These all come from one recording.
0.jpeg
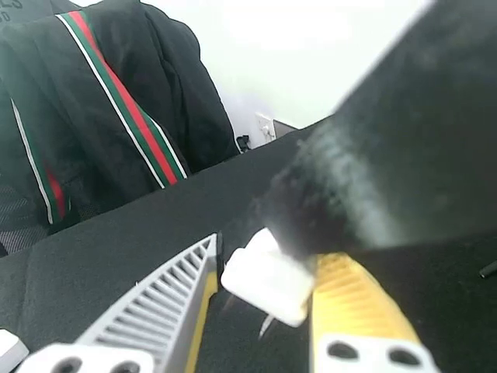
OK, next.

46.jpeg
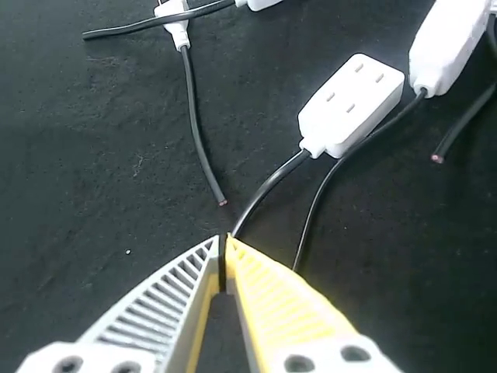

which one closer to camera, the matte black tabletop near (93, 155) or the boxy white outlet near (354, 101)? boxy white outlet
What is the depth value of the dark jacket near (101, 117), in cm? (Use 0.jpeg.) 52.0
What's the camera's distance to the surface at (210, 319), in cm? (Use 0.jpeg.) 27.6
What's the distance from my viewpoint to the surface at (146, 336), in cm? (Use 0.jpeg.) 8.2
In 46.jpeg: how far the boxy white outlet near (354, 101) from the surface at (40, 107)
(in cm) 21.2
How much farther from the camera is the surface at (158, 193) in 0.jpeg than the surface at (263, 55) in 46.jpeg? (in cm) 25.3
